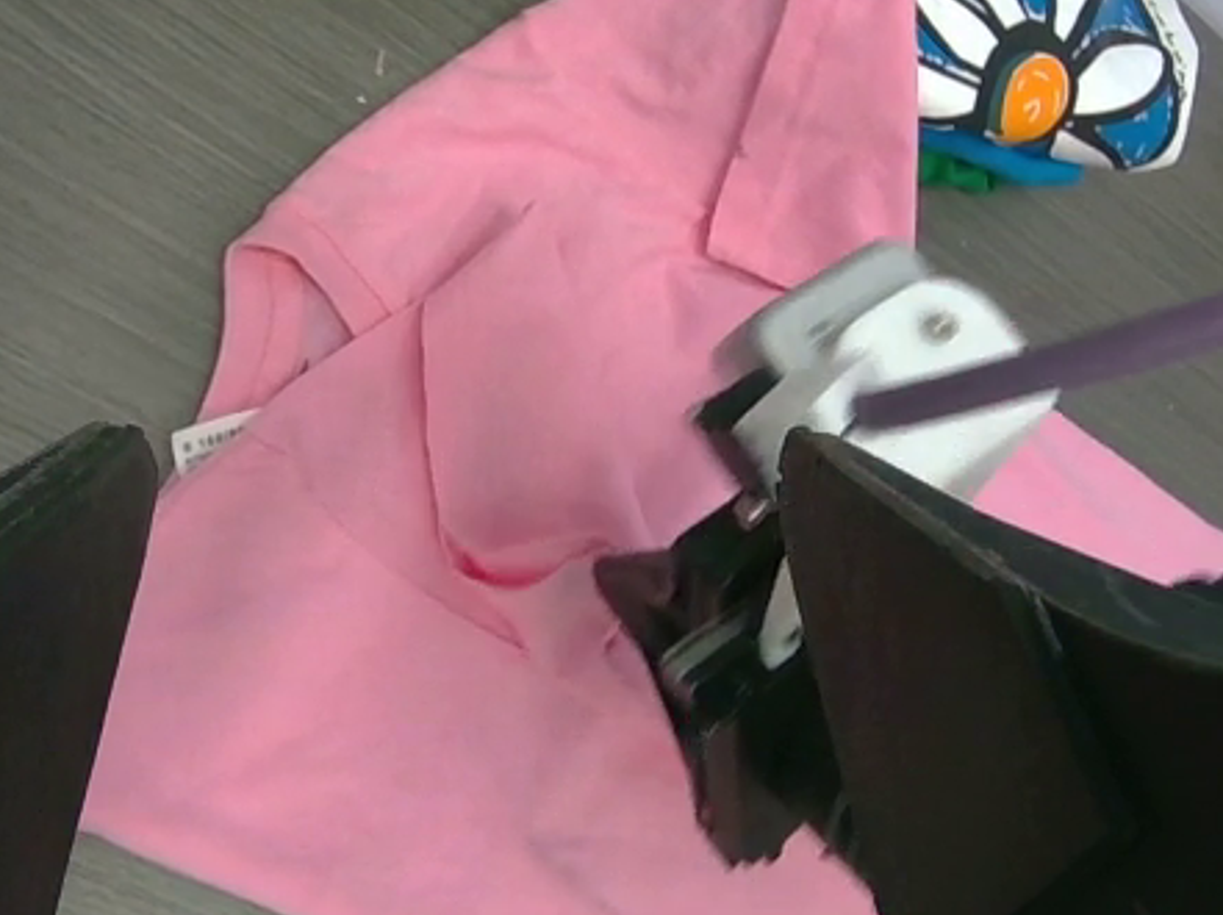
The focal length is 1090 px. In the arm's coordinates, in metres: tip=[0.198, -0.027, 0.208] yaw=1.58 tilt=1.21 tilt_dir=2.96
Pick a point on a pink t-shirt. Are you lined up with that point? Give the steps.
Pink t-shirt: at (542, 267)
Where the gripper would land, going straight down: (180, 565)
Gap right in the picture ≈ 0.122 m
Gap up in the picture ≈ 0.110 m
Picture right, in the arm's axes = (cos(yaw), sin(yaw)) = (cos(1.58), sin(1.58)) = (-0.009, 1.000)
Picture up, in the arm's axes = (-sin(yaw), cos(yaw)) = (-1.000, -0.009)
Move = gap right * picture right + gap up * picture up = 0.122 * (-0.009, 1.000) + 0.110 * (-1.000, -0.009) = (-0.111, 0.121) m
New position = tip + move = (0.198, -0.027) + (-0.111, 0.121) = (0.087, 0.094) m
Length of the move = sqrt((-0.111)^2 + 0.121^2) = 0.164 m
Lined up (within 0.02 m)? 0.164 >= 0.02, so no
